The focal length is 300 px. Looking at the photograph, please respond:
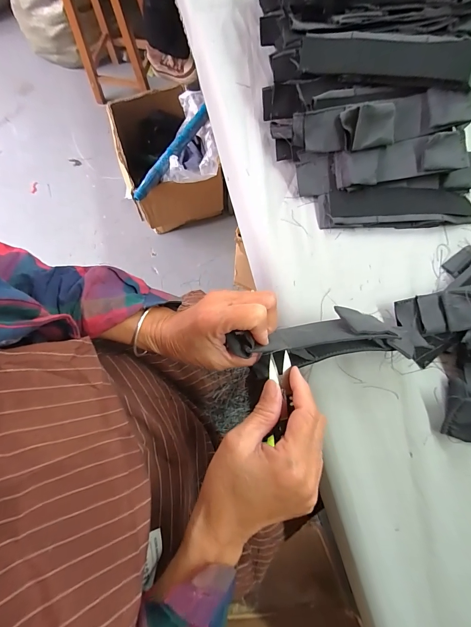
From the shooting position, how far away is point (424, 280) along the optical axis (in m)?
0.37

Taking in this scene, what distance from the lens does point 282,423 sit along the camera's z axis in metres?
0.24

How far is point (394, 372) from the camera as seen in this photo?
0.34 meters

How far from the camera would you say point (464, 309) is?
32.9cm

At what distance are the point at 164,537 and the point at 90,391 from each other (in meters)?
0.18

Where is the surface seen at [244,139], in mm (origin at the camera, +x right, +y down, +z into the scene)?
(13, -266, 447)

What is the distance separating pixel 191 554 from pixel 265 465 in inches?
3.23

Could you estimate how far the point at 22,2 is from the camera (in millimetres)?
1232

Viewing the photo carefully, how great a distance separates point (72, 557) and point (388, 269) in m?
0.40

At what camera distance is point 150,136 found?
3.816ft

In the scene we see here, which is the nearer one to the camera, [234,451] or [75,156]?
[234,451]

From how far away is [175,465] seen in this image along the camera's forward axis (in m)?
0.31

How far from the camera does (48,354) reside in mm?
194

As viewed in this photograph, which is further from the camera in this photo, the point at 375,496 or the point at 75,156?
the point at 75,156

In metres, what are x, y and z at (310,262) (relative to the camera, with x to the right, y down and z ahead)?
(0.094, -0.065, 0.376)

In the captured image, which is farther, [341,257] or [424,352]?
[341,257]

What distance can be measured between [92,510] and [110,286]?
8.08 inches

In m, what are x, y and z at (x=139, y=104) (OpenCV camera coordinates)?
(-0.365, -0.797, 1.109)

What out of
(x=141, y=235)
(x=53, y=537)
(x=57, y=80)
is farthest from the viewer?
(x=57, y=80)

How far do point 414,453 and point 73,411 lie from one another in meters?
0.33

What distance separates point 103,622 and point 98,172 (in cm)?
146.3

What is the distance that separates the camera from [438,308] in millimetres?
337

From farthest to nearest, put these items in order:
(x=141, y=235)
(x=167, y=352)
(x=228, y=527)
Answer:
(x=141, y=235), (x=167, y=352), (x=228, y=527)
